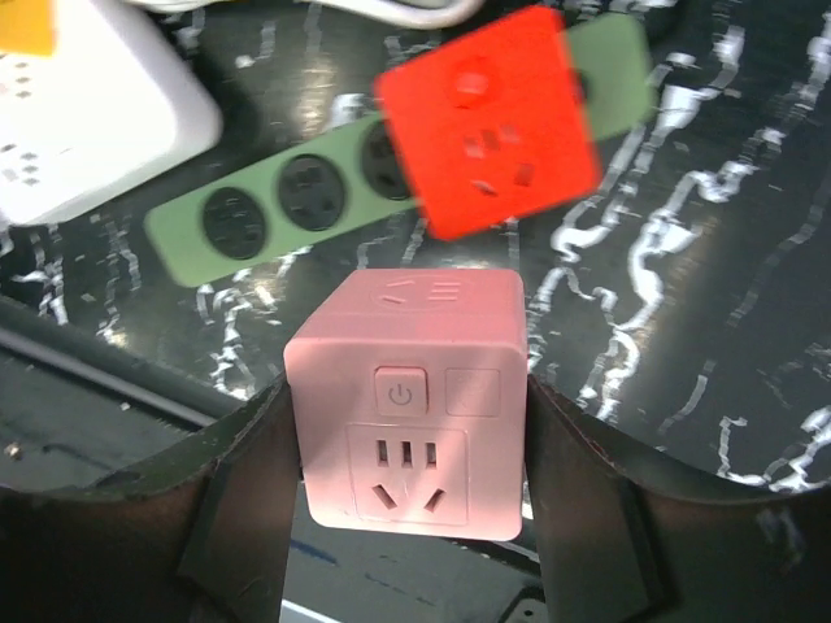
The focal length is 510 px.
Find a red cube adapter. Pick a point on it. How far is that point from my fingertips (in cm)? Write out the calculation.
Where the fingertips would meet: pixel (414, 383), depth ≈ 14.9 cm
Red cube adapter: pixel (491, 135), depth ≈ 16.6 cm
Forward = object depth - fingertip depth = 16.6 - 14.9 = 1.7 cm
Right of the fingertips ≈ 2.5 cm
Down from the fingertips ≈ -7.9 cm
Distance = √(forward² + right² + down²) = √(1.7² + 2.5² + (-7.9)²) = 8.5 cm
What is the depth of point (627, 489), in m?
0.070
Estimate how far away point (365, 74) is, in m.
0.247
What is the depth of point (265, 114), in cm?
26.2
